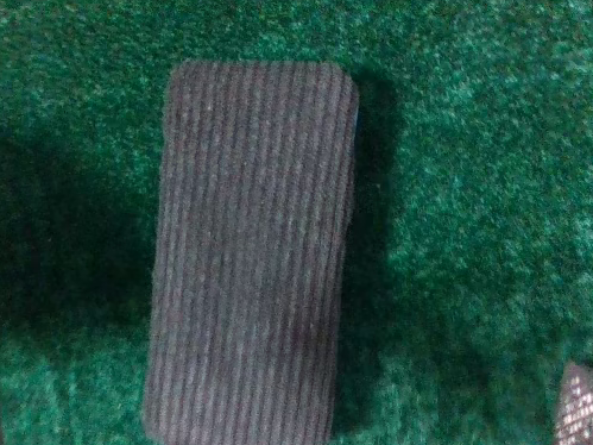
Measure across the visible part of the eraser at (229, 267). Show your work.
Real size ≈ 5.2 cm
Endpoints: (156, 263), (340, 275)
Apparent size = √((340 − 156)² + (275 − 263)²) = 184 px
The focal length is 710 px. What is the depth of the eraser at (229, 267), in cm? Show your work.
Depth = focal length × real size / apparent size = 710 × 5.2 / 184 = 20.1 cm
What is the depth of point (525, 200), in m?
0.218
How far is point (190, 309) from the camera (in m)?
0.202
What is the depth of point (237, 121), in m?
0.195
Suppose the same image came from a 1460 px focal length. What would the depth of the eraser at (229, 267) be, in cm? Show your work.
Depth = focal length × real size / apparent size = 1460 × 5.2 / 184 = 41.3 cm
